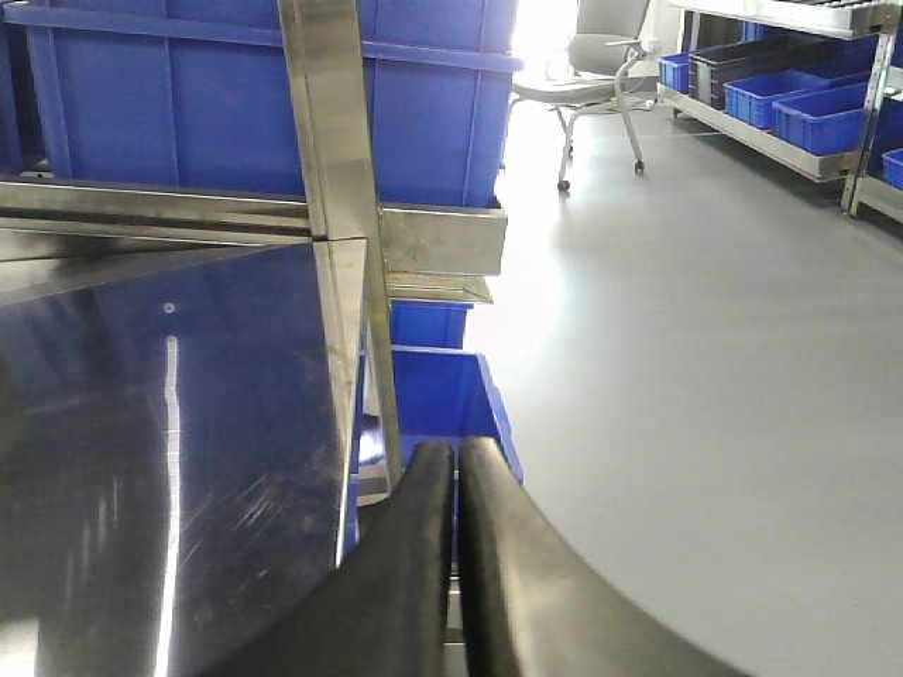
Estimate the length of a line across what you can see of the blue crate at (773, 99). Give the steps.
Actual span ≈ 47.2 cm
Endpoints: (727, 110), (827, 88)
Apparent span = sqrt((827 - 727)^2 + (110 - 88)^2) = 102 px
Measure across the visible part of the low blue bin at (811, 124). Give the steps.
Actual span ≈ 38.9 cm
Endpoints: (775, 130), (867, 116)
Apparent span = sqrt((867 - 775)^2 + (130 - 116)^2) = 93 px
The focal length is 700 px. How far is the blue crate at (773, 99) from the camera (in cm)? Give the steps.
Distance from the camera = focal length * actual span / apparent span = 700 * 47.2 / 102 = 323.9 cm
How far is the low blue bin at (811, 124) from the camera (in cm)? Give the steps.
Distance from the camera = focal length * actual span / apparent span = 700 * 38.9 / 93 = 292.8 cm
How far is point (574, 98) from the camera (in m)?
3.299
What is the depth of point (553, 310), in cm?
225.7
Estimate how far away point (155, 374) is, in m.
0.457
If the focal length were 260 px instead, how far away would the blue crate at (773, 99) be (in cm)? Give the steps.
Distance from the camera = focal length * actual span / apparent span = 260 * 47.2 / 102 = 120.3 cm
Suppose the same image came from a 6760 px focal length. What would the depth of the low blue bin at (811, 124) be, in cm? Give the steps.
Distance from the camera = focal length * actual span / apparent span = 6760 * 38.9 / 93 = 2827.6 cm
